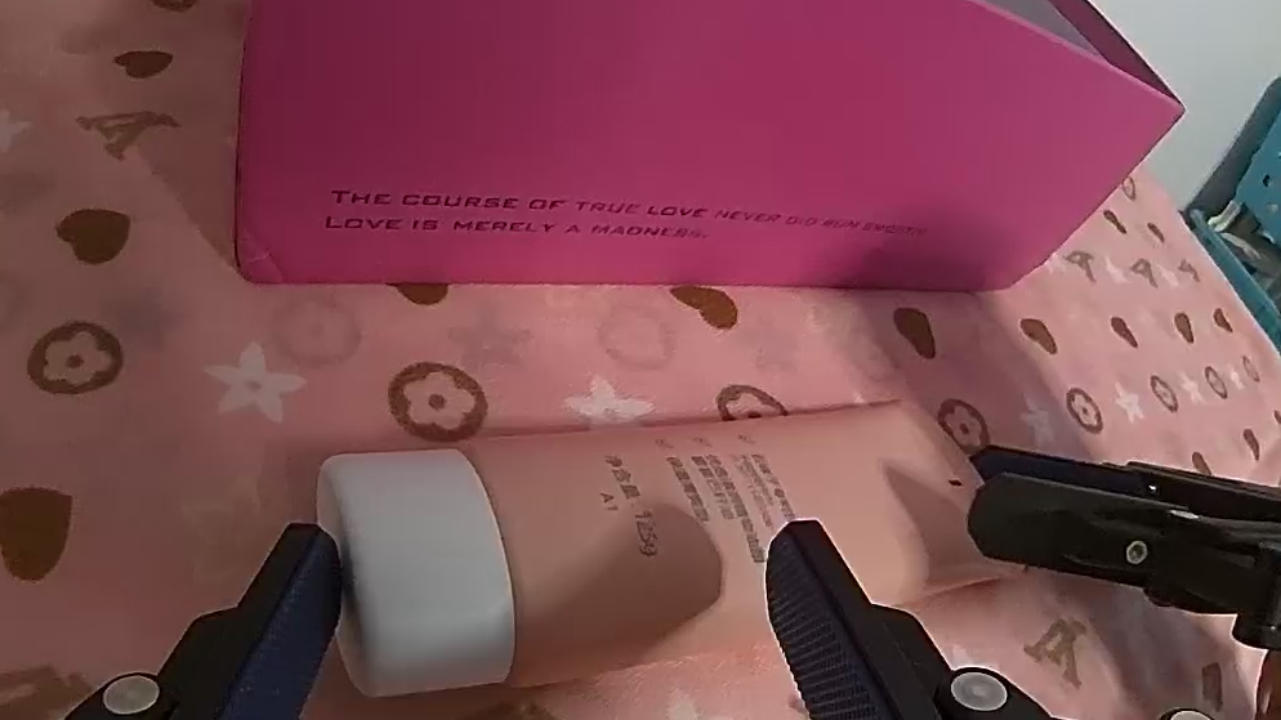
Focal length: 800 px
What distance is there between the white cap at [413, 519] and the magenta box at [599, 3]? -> Approximately 95 mm
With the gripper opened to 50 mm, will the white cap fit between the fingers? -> Yes
